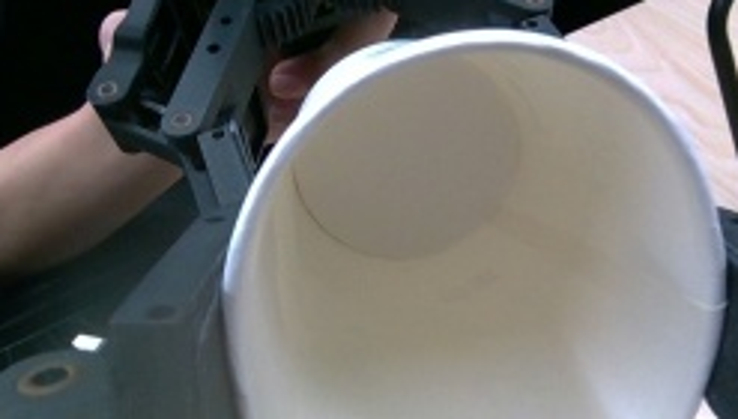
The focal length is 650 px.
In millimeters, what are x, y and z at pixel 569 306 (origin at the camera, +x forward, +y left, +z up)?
(108, -34, -16)

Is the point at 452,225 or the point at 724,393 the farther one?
the point at 452,225

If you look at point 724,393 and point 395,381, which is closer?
point 724,393

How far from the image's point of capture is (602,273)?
0.10 metres

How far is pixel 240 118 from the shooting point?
17.2 centimetres

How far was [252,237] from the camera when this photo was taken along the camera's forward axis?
0.07 metres

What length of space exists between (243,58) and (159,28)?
0.079ft

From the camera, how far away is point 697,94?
1.228ft

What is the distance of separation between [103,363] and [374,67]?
1.65 inches

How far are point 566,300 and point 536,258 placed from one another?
0.050 ft

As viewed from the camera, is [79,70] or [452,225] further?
[79,70]

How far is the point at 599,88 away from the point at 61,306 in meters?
0.44

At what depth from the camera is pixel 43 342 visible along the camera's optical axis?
18.01 inches

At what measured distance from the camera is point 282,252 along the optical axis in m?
0.10

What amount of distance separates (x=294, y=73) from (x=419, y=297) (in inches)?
3.99

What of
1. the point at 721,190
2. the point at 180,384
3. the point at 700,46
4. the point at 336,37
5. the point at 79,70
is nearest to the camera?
the point at 180,384

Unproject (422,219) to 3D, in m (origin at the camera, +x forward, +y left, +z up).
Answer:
(0.144, -0.012, -0.002)

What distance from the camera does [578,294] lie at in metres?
0.11

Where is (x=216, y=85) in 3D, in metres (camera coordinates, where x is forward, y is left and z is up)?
(0.158, 0.036, 0.030)

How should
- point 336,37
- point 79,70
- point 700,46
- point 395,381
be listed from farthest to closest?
point 79,70
point 700,46
point 336,37
point 395,381

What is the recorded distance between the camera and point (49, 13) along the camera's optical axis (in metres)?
1.00

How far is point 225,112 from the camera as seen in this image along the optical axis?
6.45 inches

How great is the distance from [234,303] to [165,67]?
0.371ft
